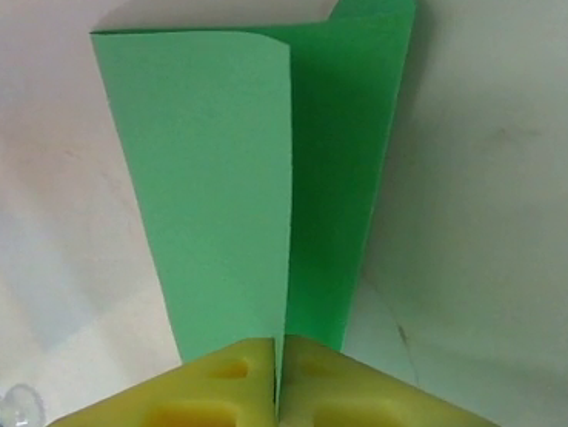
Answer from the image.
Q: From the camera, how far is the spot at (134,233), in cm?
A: 16.3 cm
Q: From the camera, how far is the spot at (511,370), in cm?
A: 9.8 cm
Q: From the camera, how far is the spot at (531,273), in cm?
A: 8.7 cm
